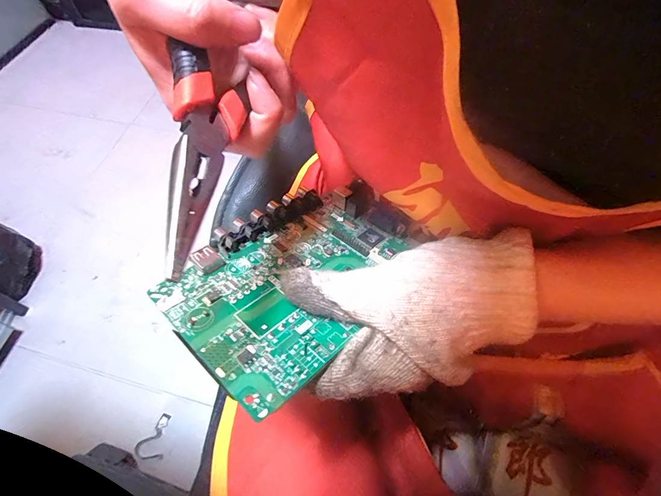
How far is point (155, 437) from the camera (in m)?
0.76
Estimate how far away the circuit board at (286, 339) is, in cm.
20.6
